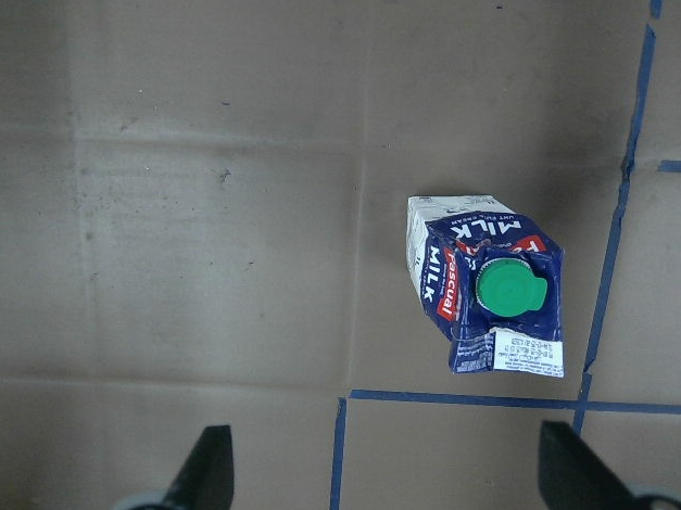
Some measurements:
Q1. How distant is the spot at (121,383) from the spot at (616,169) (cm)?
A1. 50.5 centimetres

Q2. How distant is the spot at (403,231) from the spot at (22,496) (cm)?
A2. 49.0 centimetres

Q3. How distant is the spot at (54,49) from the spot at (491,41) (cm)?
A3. 36.5 centimetres

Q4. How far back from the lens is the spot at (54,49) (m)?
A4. 0.424 metres

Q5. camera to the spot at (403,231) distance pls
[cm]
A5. 45.8 centimetres

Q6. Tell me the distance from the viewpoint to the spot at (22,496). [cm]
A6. 53.6 centimetres

